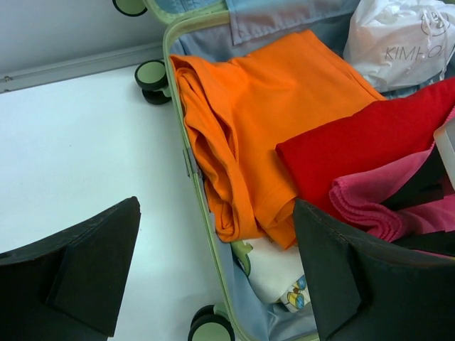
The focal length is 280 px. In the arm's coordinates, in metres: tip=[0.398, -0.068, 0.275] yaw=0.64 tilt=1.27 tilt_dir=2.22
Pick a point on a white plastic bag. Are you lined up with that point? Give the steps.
White plastic bag: at (398, 36)
Where the gripper would land, going straight down: (226, 249)
Offset right in the image ≈ 0.226 m
Offset up in the image ≈ 0.260 m
Image right, in the arm's axes = (cos(yaw), sin(yaw)) = (cos(0.64), sin(0.64)) = (0.802, 0.597)
Image up, in the arm's axes = (-sin(yaw), cos(yaw)) = (-0.597, 0.802)
Move = offset right × image right + offset up × image up = 0.226 × (0.802, 0.597) + 0.260 × (-0.597, 0.802) = (0.026, 0.343) m
New position = tip + move = (0.398, -0.068) + (0.026, 0.343) = (0.424, 0.275) m
Distance to move = √(0.026² + 0.343²) = 0.344 m
Lined up (within 0.02 m)? 0.344 ≥ 0.02, so no
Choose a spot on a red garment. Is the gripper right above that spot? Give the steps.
Red garment: at (355, 149)
Where the gripper would land, going straight down: (226, 249)
Offset right in the image ≈ 0.146 m
Offset up in the image ≈ 0.102 m
Image right, in the arm's axes = (cos(yaw), sin(yaw)) = (cos(0.64), sin(0.64)) = (0.802, 0.597)
Image up, in the arm's axes = (-sin(yaw), cos(yaw)) = (-0.597, 0.802)
Move = offset right × image right + offset up × image up = 0.146 × (0.802, 0.597) + 0.102 × (-0.597, 0.802) = (0.056, 0.169) m
New position = tip + move = (0.398, -0.068) + (0.056, 0.169) = (0.454, 0.101) m
Distance to move = √(0.056² + 0.169²) = 0.178 m
Lined up (within 0.02 m)? 0.178 ≥ 0.02, so no
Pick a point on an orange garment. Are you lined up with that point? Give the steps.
Orange garment: at (270, 121)
Where the gripper would land, going straight down: (226, 249)
Offset right in the image ≈ 0.059 m
Offset up in the image ≈ 0.170 m
Image right, in the arm's axes = (cos(yaw), sin(yaw)) = (cos(0.64), sin(0.64)) = (0.802, 0.597)
Image up, in the arm's axes = (-sin(yaw), cos(yaw)) = (-0.597, 0.802)
Move = offset right × image right + offset up × image up = 0.059 × (0.802, 0.597) + 0.170 × (-0.597, 0.802) = (-0.054, 0.172) m
New position = tip + move = (0.398, -0.068) + (-0.054, 0.172) = (0.344, 0.104) m
Distance to move = √((-0.054)² + 0.172²) = 0.180 m
Lined up (within 0.02 m)? 0.180 ≥ 0.02, so no
